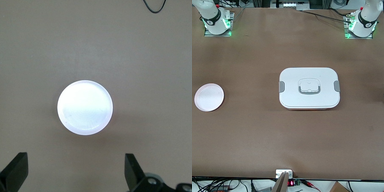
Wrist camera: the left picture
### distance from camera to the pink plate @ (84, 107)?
56.8 cm

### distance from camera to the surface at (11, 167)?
11.9 cm

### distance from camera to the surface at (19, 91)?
56.3 cm

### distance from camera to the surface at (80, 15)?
54.9 cm

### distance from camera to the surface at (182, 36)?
56.2 cm

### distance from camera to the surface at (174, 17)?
55.7 cm

